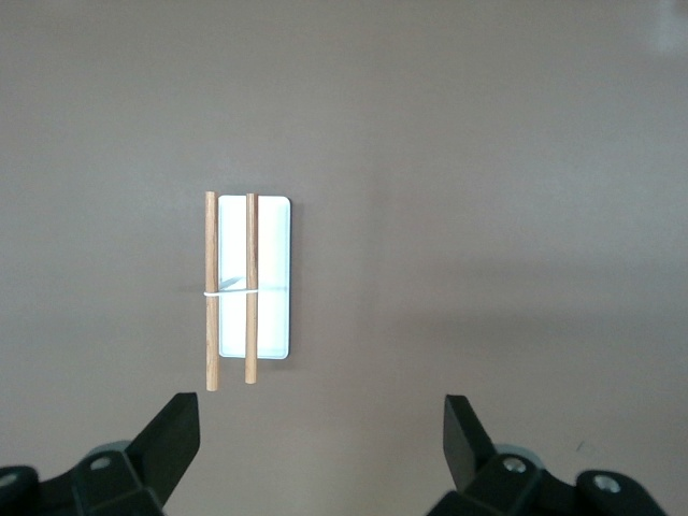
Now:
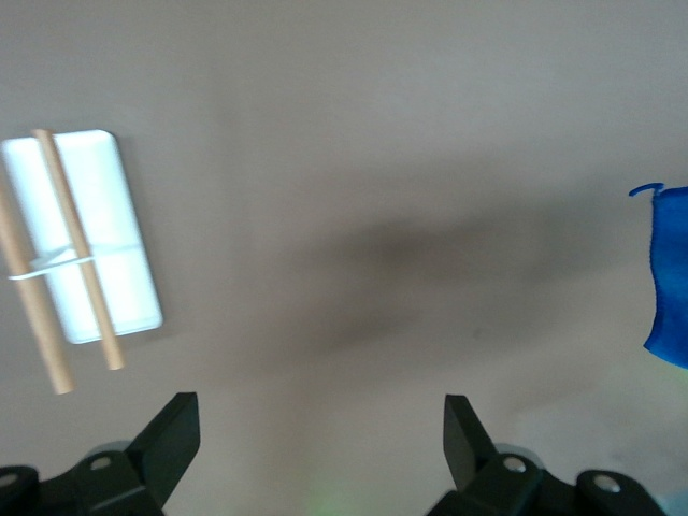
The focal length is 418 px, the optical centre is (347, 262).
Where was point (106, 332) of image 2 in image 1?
[251, 352]
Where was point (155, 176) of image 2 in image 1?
[313, 237]
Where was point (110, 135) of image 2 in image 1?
[288, 201]
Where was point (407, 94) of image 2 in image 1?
[540, 200]
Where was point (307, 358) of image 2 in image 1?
[402, 422]
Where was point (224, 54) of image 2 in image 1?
[387, 151]
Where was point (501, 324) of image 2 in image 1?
[610, 442]
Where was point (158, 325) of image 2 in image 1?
[284, 357]
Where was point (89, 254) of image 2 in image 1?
[257, 287]
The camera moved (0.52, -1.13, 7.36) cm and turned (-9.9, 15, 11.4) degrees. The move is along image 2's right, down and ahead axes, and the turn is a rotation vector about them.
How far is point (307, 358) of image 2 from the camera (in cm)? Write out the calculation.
In image 1: (402, 422)
Lens distortion: small
Without the rotation = (402, 422) rotated by (9.9, -15, -11.4) degrees = (314, 340)
Parallax in y = 340 − 358 = -18 px
Pixels from centre = 340 − 262 = 78 px
Depth = (focal length × move down − pixels from centre × move ahead) ÷ parallax = (418 × (-1.13) − 78 × 7.36) ÷ (-18) = (-472.34 − 574.08) ÷ (-18) = -1046.42 ÷ (-18) = 58.1 cm
